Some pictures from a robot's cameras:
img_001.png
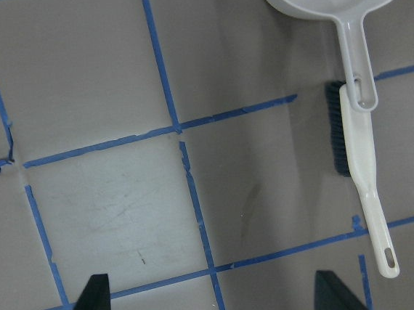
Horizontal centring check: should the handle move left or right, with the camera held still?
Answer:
left
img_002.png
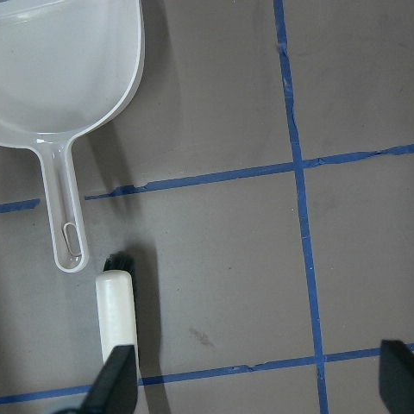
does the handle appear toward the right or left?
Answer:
left
